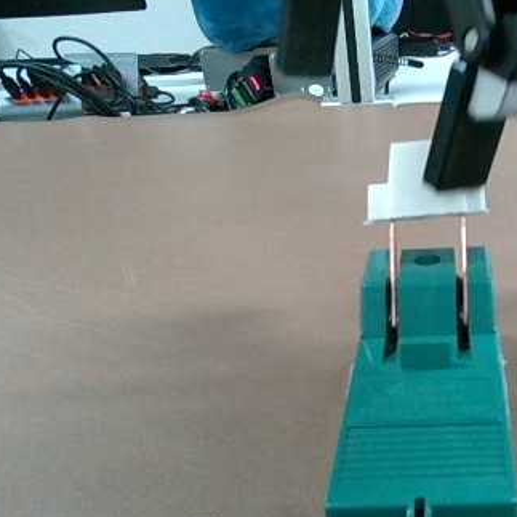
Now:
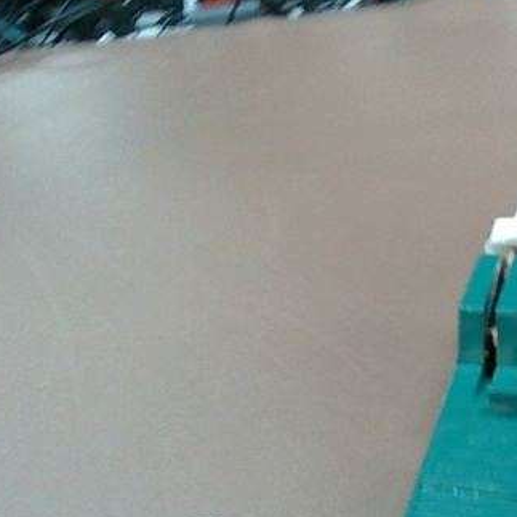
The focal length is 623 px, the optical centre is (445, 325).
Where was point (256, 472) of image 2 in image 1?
[144, 479]
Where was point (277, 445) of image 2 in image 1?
[165, 453]
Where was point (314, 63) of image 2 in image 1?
[152, 151]
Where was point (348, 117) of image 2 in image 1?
[196, 192]
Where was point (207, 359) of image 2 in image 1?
[66, 389]
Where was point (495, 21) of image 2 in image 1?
[331, 126]
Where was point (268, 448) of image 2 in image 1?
[154, 457]
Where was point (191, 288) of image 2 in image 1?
[36, 332]
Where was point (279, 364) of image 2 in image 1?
[154, 386]
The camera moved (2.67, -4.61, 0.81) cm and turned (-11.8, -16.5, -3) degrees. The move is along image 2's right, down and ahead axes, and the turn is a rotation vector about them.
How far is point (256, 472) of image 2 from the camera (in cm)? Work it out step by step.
Same point in image 1: (144, 479)
Lens distortion: small
Corrected for the turn = (144, 479) rotated by (11.8, 16.5, 3) degrees = (345, 330)
Shift in y = 330 - 472 = -142 px
Pixels from centre = 330 - 325 = 5 px
Depth = (focal length * move down - pixels from centre * move ahead) / shift = (623 * (-4.61) - 5 * 0.81) / (-142) = (-2872.03 - 4.05) / (-142) = -2876.08 / (-142) = 20.3 cm
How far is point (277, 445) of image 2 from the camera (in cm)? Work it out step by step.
Same point in image 1: (165, 453)
Lens distortion: small
Corrected for the turn = (165, 453) rotated by (11.8, 16.5, 3) degrees = (362, 308)
Shift in y = 308 - 445 = -137 px
Pixels from centre = 308 - 325 = -17 px
Depth = (focal length * move down - pixels from centre * move ahead) / shift = (623 * (-4.61) - (-17) * 0.81) / (-137) = (-2872.03 - (-13.77)) / (-137) = -2858.26 / (-137) = 20.9 cm
